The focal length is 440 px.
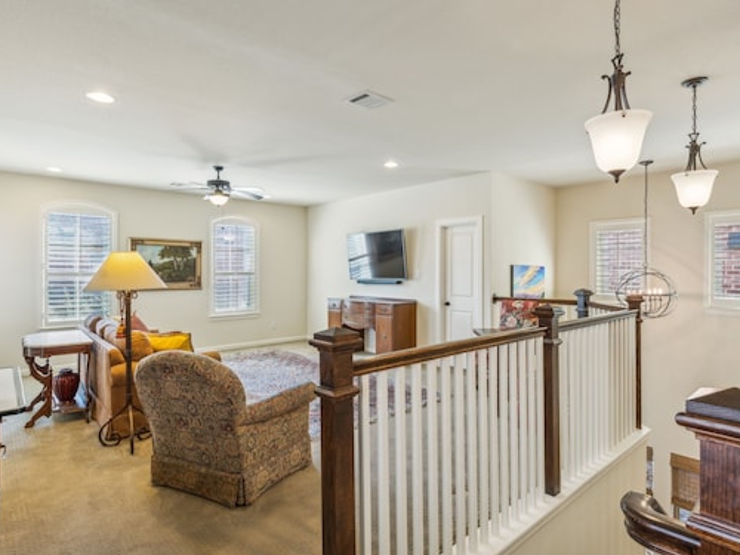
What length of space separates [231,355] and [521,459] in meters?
5.62

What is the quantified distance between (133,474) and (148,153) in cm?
323

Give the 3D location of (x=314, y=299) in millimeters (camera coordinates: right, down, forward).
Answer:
(-1079, 425, 8538)

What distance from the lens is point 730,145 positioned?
175 inches

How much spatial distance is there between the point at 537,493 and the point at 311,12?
2.82m

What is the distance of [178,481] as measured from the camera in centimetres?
279

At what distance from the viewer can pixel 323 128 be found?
12.7ft

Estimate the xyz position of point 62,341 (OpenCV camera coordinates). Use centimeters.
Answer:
(-286, 59, 411)

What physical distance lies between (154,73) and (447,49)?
72.8 inches

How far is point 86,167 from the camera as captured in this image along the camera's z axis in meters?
5.35

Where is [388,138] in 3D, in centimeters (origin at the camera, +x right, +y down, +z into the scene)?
(18, -134, 420)

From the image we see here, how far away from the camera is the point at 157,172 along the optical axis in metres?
5.57

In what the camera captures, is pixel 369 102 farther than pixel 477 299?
No

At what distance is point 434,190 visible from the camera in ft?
20.9

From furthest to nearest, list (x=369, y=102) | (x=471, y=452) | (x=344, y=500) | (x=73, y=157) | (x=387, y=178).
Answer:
(x=387, y=178)
(x=73, y=157)
(x=369, y=102)
(x=471, y=452)
(x=344, y=500)

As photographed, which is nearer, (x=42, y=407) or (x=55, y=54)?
(x=55, y=54)

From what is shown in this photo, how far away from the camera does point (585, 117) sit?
3.62 m

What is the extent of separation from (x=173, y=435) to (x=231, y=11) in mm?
2435

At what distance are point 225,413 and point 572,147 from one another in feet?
13.5

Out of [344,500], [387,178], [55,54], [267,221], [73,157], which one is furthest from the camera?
[267,221]

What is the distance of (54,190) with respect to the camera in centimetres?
593

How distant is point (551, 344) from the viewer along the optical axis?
2.51 m

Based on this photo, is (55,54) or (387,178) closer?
(55,54)
